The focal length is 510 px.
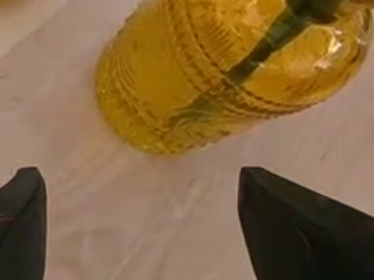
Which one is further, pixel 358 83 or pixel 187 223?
pixel 358 83

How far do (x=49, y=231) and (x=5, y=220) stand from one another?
5.10 inches

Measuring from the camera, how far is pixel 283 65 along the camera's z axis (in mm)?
149

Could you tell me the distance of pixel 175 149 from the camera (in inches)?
8.74

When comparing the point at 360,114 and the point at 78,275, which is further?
the point at 360,114

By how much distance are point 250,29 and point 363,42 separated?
1.35 inches

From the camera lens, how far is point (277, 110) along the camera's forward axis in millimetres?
159

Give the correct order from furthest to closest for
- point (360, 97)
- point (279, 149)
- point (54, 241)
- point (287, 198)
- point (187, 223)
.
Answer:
point (360, 97) → point (279, 149) → point (187, 223) → point (54, 241) → point (287, 198)

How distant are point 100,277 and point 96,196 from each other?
32 millimetres

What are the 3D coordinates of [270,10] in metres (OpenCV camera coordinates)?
(0.022, -0.036, 0.145)

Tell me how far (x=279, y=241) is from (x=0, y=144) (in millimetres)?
140

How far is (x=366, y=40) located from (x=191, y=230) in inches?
4.31

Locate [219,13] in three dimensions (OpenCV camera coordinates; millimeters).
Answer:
(9, -36, 147)

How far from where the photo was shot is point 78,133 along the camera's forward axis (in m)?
0.214

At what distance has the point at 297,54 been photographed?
0.149 m

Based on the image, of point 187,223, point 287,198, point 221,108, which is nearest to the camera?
point 287,198

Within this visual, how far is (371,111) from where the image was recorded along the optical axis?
0.290 meters

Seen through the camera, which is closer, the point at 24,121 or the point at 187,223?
the point at 24,121

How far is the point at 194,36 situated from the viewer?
0.490ft

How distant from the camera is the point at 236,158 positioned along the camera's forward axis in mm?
246

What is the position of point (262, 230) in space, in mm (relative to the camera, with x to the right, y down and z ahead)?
(13, 16, 99)

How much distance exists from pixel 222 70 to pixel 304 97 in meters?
0.025

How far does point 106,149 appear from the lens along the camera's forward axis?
21.8 centimetres
